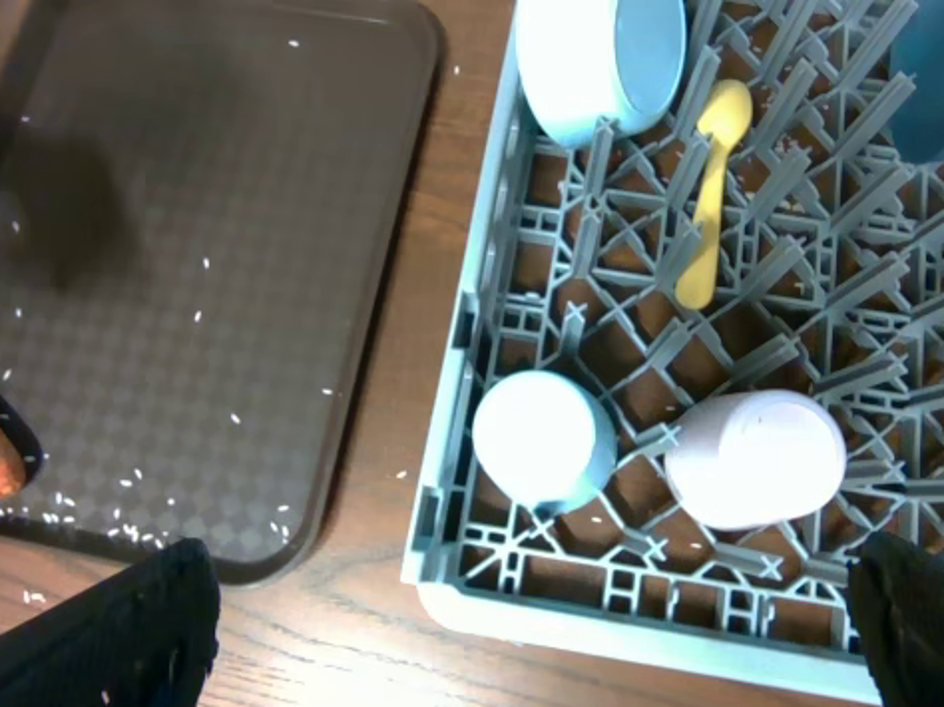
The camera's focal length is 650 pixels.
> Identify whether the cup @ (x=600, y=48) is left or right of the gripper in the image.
right
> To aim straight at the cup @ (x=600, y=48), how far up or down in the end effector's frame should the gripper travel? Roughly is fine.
8 centimeters up
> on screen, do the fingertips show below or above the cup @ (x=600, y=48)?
below
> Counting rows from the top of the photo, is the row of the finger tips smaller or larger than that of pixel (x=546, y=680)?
smaller
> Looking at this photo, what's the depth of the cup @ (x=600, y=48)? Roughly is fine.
33 centimeters
